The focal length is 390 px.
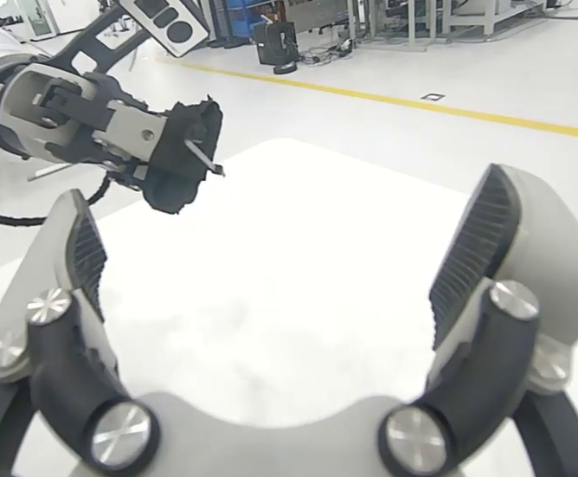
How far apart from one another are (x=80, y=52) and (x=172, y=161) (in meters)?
0.166

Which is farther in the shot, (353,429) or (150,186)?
(150,186)

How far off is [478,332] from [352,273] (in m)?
0.387

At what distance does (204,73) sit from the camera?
13.053 ft

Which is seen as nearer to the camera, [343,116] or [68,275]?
[68,275]

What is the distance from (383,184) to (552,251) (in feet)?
1.722

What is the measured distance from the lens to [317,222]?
0.545m

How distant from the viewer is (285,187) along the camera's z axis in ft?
2.075

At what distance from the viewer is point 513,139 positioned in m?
1.934

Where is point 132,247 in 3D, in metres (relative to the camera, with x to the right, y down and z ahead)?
(-0.228, 0.007, 0.560)

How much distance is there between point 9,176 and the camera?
102.60 inches

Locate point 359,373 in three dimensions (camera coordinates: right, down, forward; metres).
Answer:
(0.059, 0.110, 0.365)

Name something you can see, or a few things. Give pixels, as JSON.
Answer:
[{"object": "tie", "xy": [208, 164]}]

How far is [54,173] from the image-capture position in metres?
2.547

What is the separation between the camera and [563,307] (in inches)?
3.09

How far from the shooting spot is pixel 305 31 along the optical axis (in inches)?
153.07

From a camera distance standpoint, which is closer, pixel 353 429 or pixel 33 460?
pixel 353 429

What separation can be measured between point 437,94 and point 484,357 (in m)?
2.816
